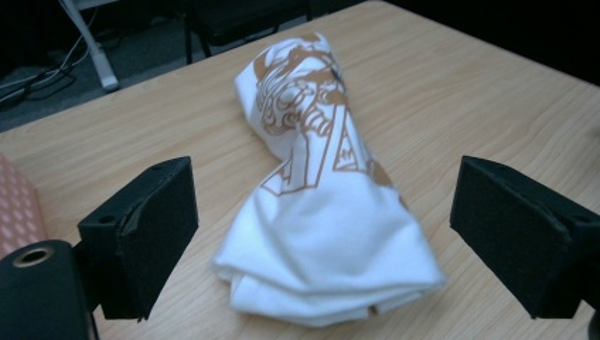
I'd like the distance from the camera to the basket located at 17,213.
Approximately 23 centimetres.
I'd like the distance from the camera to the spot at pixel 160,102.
Approximately 37 centimetres.
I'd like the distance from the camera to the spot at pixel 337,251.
Approximately 19 centimetres.
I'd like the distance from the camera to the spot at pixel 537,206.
Approximately 7 centimetres.
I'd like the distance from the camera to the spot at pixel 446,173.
Approximately 29 centimetres.
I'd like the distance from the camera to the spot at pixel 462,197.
Approximately 9 centimetres.
